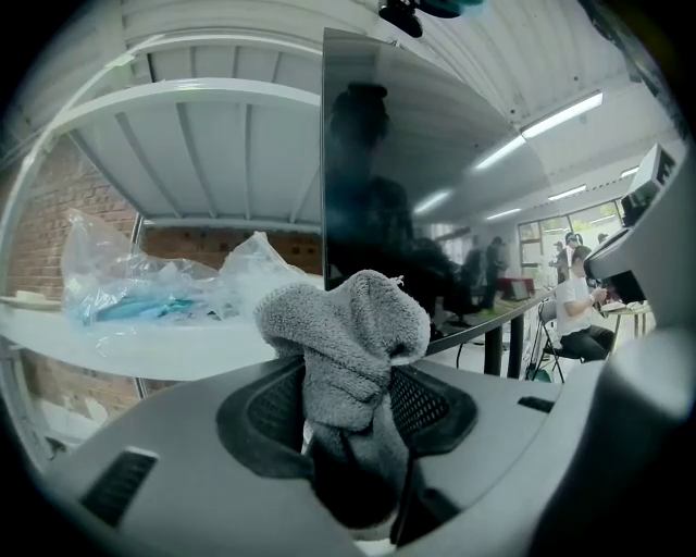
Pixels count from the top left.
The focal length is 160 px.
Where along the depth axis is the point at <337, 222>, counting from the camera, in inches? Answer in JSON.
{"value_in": 5.0}
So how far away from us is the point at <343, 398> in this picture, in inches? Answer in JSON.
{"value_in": 2.9}
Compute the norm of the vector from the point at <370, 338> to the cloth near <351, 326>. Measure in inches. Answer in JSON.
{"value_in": 0.4}
